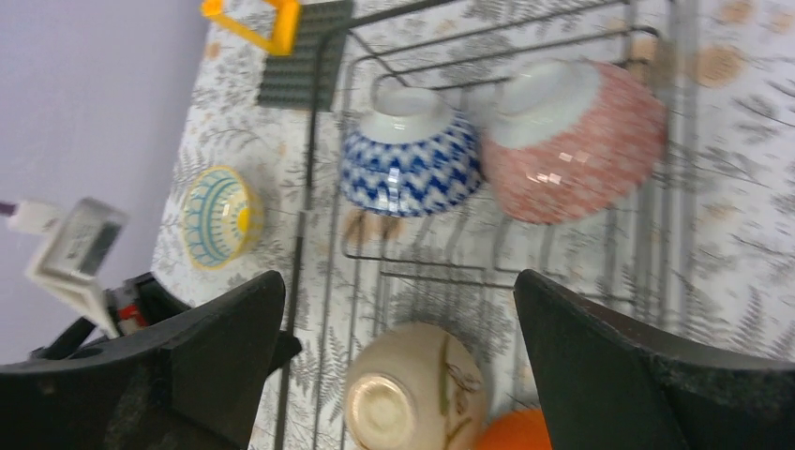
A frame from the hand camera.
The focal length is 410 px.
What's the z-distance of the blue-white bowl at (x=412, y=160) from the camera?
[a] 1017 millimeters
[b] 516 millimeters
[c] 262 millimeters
c
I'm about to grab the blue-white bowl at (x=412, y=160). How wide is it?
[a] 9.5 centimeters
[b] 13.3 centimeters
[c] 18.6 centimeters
a
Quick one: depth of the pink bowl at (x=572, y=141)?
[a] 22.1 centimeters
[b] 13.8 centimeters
a
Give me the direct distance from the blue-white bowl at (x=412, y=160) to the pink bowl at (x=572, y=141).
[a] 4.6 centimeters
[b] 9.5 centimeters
b
